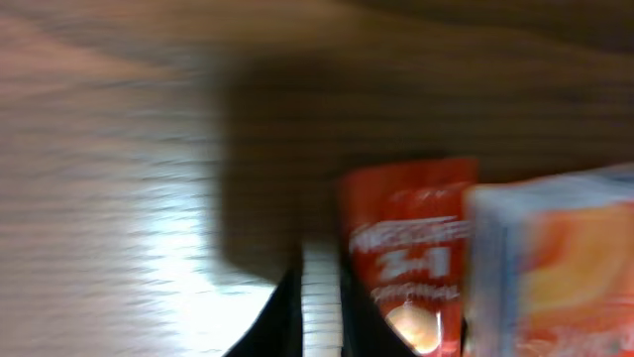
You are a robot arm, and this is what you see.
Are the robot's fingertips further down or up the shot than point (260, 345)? In the shot, the robot's fingertips appear further up.
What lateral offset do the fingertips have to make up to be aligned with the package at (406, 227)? My estimate is 2.5 cm right.
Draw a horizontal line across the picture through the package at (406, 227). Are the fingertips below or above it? The fingertips appear below the package at (406, 227) in the picture.
